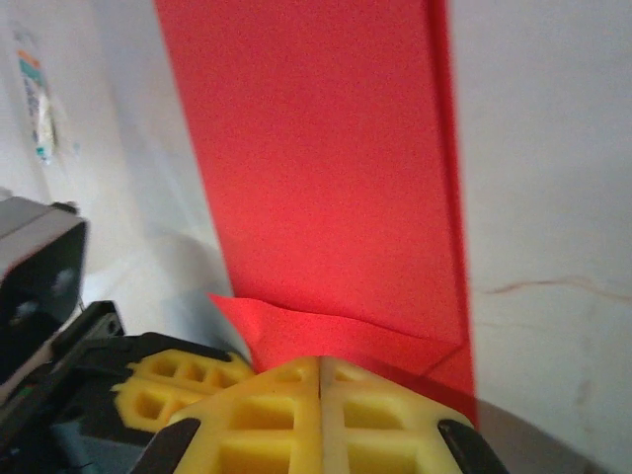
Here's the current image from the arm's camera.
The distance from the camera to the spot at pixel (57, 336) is 16.0 cm.
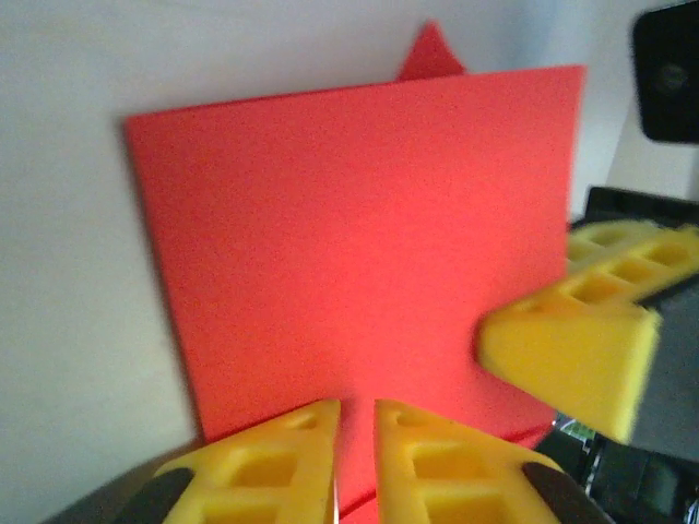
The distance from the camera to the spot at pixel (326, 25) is 7.1 cm.
